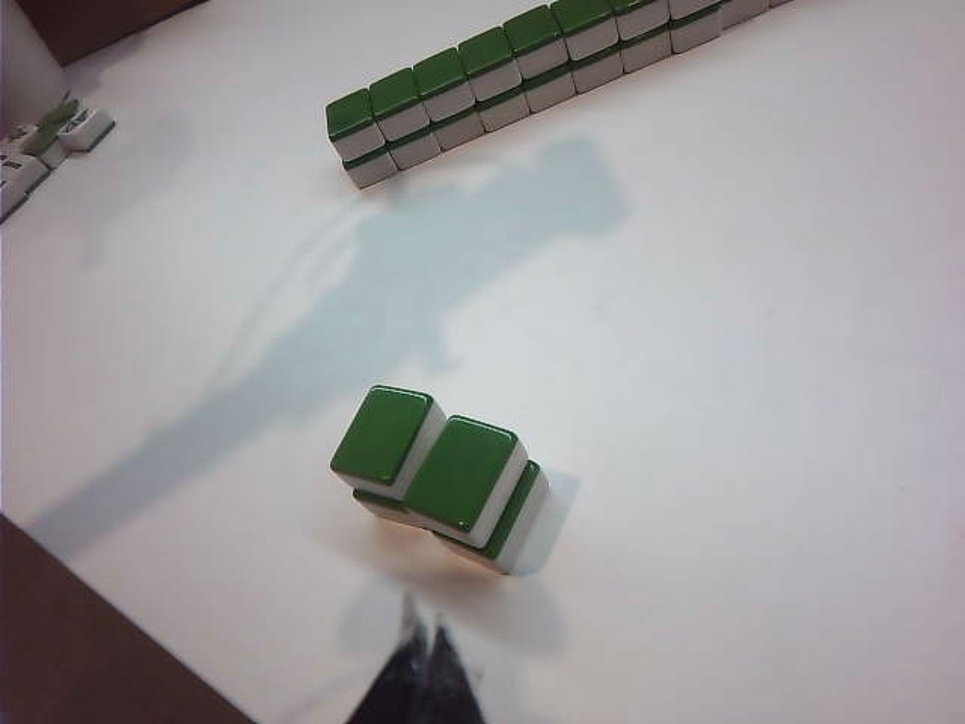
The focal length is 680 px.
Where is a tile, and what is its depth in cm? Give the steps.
Position in the image: (463, 483)
Endpoints: (441, 531), (491, 426)
Span in the image = √((491 - 441)² + (531 - 426)²) = 116 px
True span ≈ 4.4 cm
Depth = focal length · true span / span in the image = 680 · 4.4 / 116 = 25.8 cm
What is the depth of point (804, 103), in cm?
38.1
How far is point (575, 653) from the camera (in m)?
0.255
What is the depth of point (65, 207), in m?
0.625
